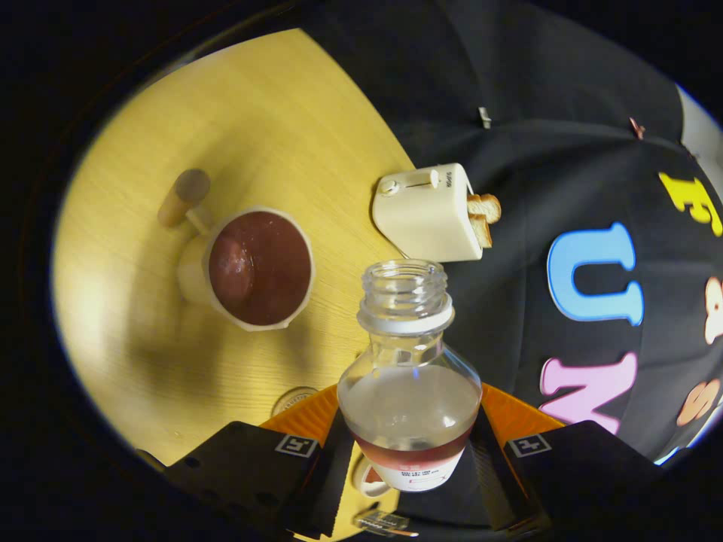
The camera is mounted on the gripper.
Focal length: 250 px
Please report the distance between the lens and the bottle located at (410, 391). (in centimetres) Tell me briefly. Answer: Depth: 8.2 cm.
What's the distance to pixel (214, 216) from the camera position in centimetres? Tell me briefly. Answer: 20.8 cm.
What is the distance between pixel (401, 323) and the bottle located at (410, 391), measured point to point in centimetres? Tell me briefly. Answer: About 3.3 cm, straight-line.
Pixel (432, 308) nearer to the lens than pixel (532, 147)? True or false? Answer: true
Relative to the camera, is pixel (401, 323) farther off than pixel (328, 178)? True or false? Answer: false
